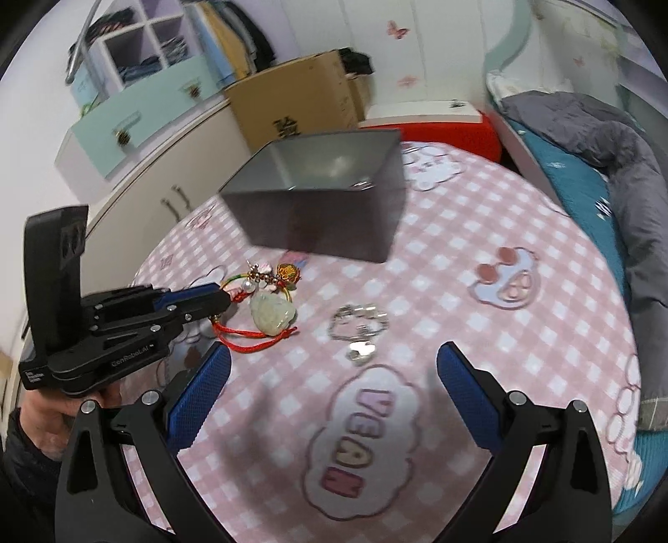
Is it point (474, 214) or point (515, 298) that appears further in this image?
point (474, 214)

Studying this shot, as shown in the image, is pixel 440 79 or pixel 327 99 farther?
pixel 440 79

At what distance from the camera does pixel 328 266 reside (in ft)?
0.672

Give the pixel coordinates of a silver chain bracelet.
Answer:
(359,326)

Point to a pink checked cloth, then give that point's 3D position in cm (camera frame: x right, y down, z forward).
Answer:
(459, 234), at (10.2, -3.1, 18.8)

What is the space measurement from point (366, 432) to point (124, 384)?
24.3 centimetres

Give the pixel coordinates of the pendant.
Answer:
(272, 315)

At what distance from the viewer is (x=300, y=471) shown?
11.5cm

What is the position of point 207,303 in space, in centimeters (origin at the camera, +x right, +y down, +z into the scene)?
(-9.1, 2.2, 17.1)

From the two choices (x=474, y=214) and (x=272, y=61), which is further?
(x=272, y=61)

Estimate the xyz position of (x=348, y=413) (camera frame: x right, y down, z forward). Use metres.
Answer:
(0.009, 0.081, 0.132)

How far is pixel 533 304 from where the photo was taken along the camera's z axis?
0.444 feet

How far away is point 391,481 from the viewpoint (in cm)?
10.1

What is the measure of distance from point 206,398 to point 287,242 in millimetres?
157

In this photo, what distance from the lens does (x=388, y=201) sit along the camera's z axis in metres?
0.171

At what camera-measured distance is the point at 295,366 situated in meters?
0.160

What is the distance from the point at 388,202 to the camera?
0.562ft

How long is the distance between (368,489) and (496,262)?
17.2 centimetres

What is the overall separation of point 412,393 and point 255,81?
1.090 meters

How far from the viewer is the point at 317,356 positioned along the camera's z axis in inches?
6.30
